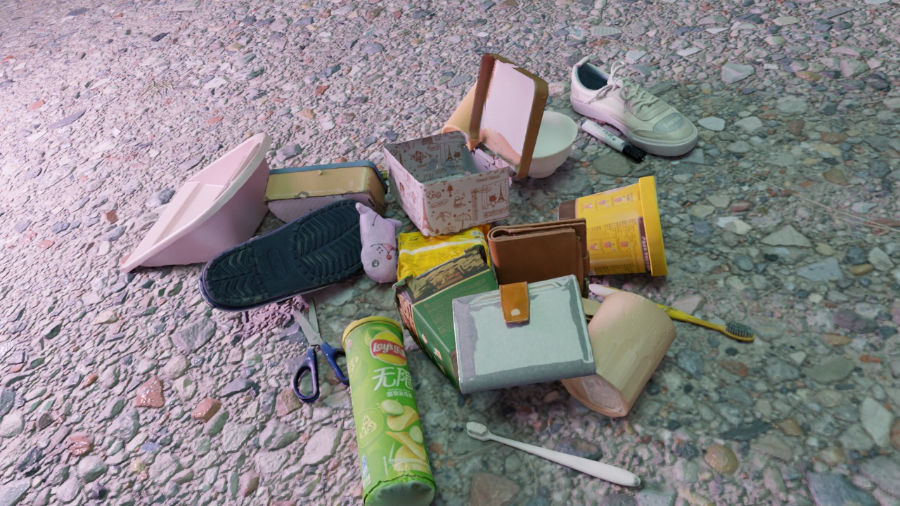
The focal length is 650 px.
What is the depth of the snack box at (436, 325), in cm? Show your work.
Edges: (408, 276), (459, 387)
True size across the line of sight ≈ 13.6 cm
Size in pixels = √((459 − 408)² + (387 − 276)²) = 122 px
Depth = focal length × true size ÷ size in pixels = 650 × 13.6 ÷ 122 = 72.5 cm
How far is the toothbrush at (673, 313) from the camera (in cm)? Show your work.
Edges: (590, 284), (755, 336)
True size across the line of sight ≈ 19.7 cm
Size in pixels = √((755 − 590)² + (336 − 284)²) = 173 px
Depth = focal length × true size ÷ size in pixels = 650 × 19.7 ÷ 173 = 74.0 cm
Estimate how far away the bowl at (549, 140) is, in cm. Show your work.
Edges: (560, 112), (543, 178)
True size across the line of sight ≈ 10.0 cm
Size in pixels = √((560 − 543)² + (178 − 112)²) = 68 px
Depth = focal length × true size ÷ size in pixels = 650 × 10.0 ÷ 68 = 95.6 cm
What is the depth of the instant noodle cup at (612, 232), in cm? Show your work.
Edges: (558, 219), (660, 220)
True size across the line of sight ≈ 12.2 cm
Size in pixels = √((660 − 558)² + (220 − 219)²) = 102 px
Depth = focal length × true size ÷ size in pixels = 650 × 12.2 ÷ 102 = 77.7 cm
